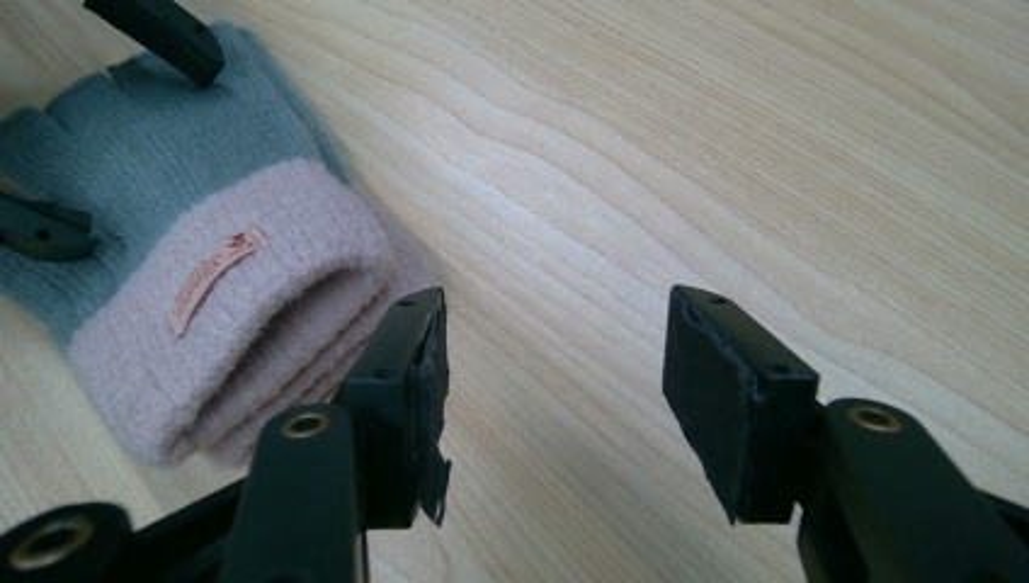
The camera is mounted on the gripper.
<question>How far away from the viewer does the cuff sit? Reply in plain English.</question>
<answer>The camera is 12.1 cm from the cuff.</answer>
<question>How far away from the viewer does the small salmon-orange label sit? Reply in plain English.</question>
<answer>The camera is 12.9 cm from the small salmon-orange label.</answer>
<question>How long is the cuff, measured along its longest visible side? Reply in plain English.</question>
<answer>Looks like 8.1 cm.</answer>
